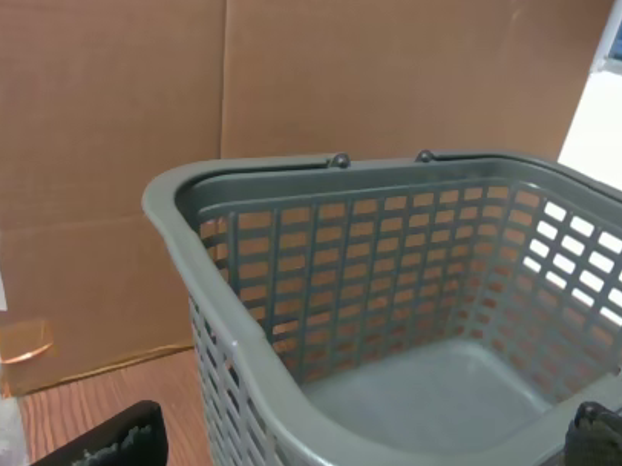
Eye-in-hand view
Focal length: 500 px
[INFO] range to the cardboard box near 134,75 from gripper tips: 40.9 centimetres
